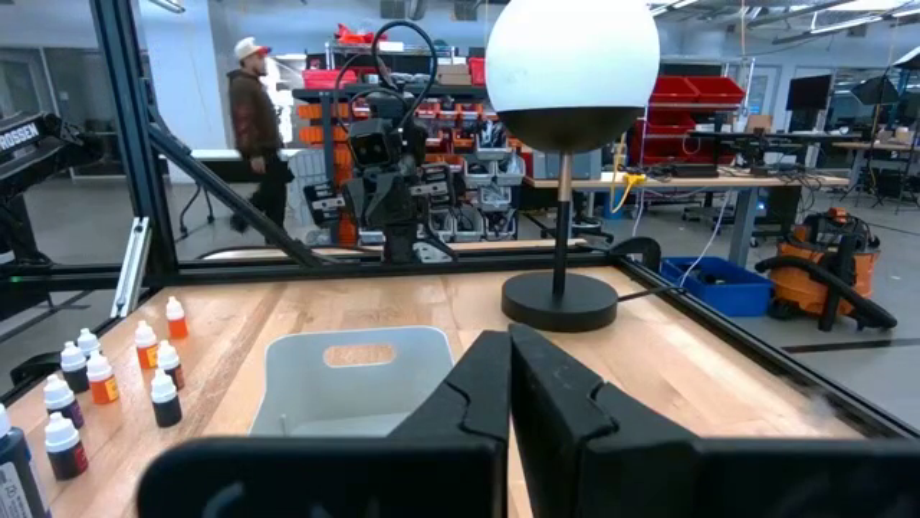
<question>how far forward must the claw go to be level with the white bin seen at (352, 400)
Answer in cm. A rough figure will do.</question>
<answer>Around 23 cm forward.</answer>
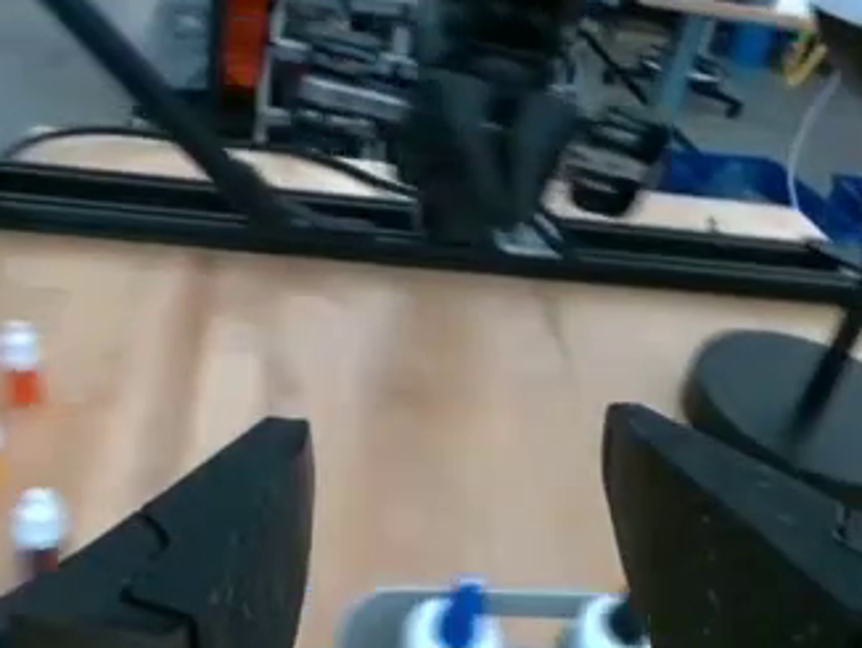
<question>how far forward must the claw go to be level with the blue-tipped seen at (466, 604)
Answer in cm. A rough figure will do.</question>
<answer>Around 11 cm forward.</answer>
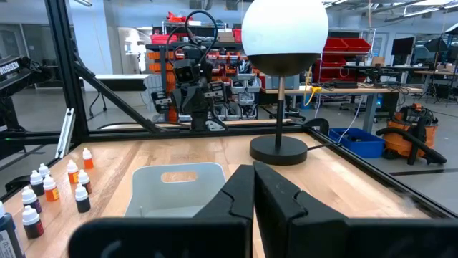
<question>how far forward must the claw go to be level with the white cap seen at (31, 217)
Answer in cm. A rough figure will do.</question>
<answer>Around 16 cm forward.</answer>
